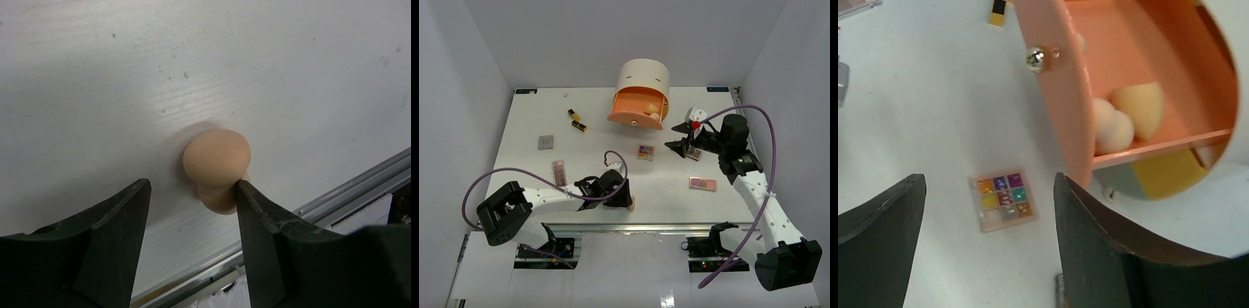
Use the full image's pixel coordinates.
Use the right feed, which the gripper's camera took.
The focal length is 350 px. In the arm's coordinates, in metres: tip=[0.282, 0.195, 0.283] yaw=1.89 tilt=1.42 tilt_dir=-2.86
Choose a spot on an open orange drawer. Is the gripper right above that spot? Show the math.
Open orange drawer: at (1062, 58)
Going straight down, the gripper lands at: (942, 284)
Offset right in the image ≈ 0.062 m
Offset up in the image ≈ 0.131 m
Image right, in the arm's axes = (cos(yaw), sin(yaw)) = (cos(1.89), sin(1.89)) = (-0.314, 0.949)
Image up, in the arm's axes = (-sin(yaw), cos(yaw)) = (-0.949, -0.314)
Move = offset right · image right + offset up · image up = 0.062 · (-0.314, 0.949) + 0.131 · (-0.949, -0.314) = (-0.144, 0.018) m
New position = tip + move = (0.282, 0.195) + (-0.144, 0.018) = (0.138, 0.213) m
Distance to move = √((-0.144)² + 0.018²) = 0.145 m
Lined up (within 0.02 m)? 0.145 ≥ 0.02, so no
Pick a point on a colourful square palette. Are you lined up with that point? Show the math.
Colourful square palette: at (1003, 200)
Going straight down, the gripper lands at: (942, 284)
Offset right in the image ≈ 0.064 m
Offset up in the image ≈ 0.097 m
Image right, in the arm's axes = (cos(yaw), sin(yaw)) = (cos(1.89), sin(1.89)) = (-0.314, 0.949)
Image up, in the arm's axes = (-sin(yaw), cos(yaw)) = (-0.949, -0.314)
Move = offset right · image right + offset up · image up = 0.064 · (-0.314, 0.949) + 0.097 · (-0.949, -0.314) = (-0.112, 0.030) m
New position = tip + move = (0.282, 0.195) + (-0.112, 0.030) = (0.170, 0.225) m
Distance to move = √((-0.112)² + 0.030²) = 0.116 m
Lined up (within 0.02 m)? 0.116 ≥ 0.02, so no
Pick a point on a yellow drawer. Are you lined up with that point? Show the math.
Yellow drawer: at (1166, 174)
Going straight down, the gripper lands at: (942, 284)
Offset right in the image ≈ 0.199 m
Offset up in the image ≈ 0.088 m
Image right, in the arm's axes = (cos(yaw), sin(yaw)) = (cos(1.89), sin(1.89)) = (-0.314, 0.949)
Image up, in the arm's axes = (-sin(yaw), cos(yaw)) = (-0.949, -0.314)
Move = offset right · image right + offset up · image up = 0.199 · (-0.314, 0.949) + 0.088 · (-0.949, -0.314) = (-0.146, 0.161) m
New position = tip + move = (0.282, 0.195) + (-0.146, 0.161) = (0.136, 0.356) m
Distance to move = √((-0.146)² + 0.161²) = 0.217 m
Lined up (within 0.02 m)? 0.217 ≥ 0.02, so no
